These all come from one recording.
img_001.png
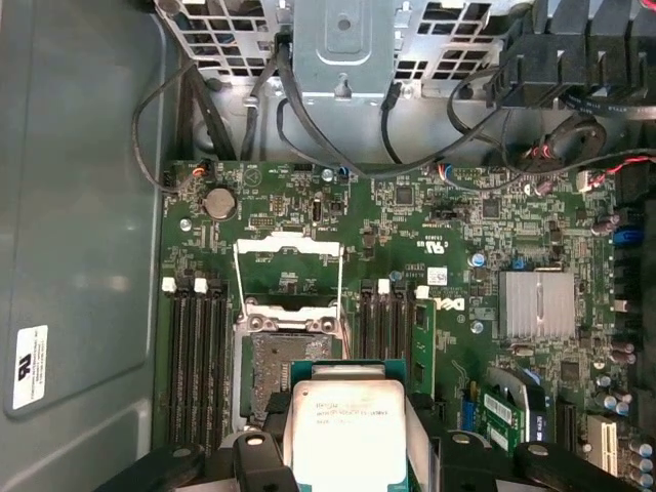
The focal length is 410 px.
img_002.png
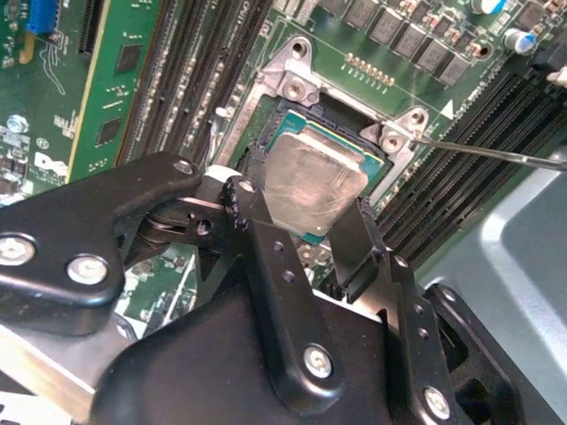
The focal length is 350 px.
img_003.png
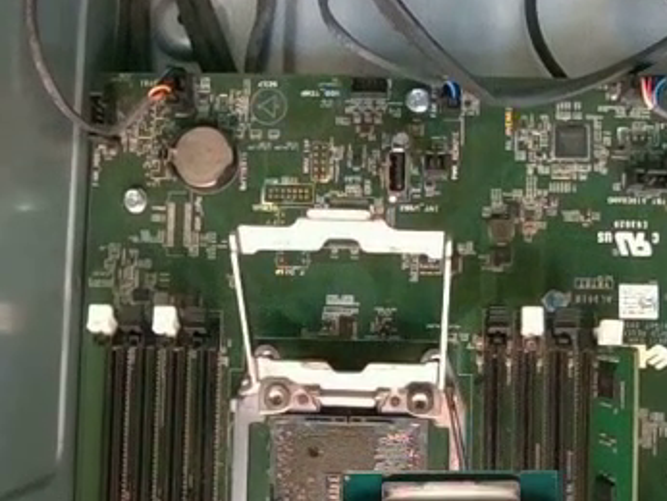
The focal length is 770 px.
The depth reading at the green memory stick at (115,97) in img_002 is 12.5 cm.
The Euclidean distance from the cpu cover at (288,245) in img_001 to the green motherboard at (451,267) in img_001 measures 10.8 cm.
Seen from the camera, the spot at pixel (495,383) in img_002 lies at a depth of 8.8 cm.
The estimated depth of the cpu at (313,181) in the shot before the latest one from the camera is 14.4 cm.
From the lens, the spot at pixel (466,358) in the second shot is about 9.6 cm away.
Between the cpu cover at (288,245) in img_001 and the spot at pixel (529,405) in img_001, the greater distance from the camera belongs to the cpu cover at (288,245) in img_001.
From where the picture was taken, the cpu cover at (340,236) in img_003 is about 25.5 cm away.
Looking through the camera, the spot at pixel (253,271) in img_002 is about 7.9 cm away.
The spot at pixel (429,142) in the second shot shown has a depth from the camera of 14.0 cm.
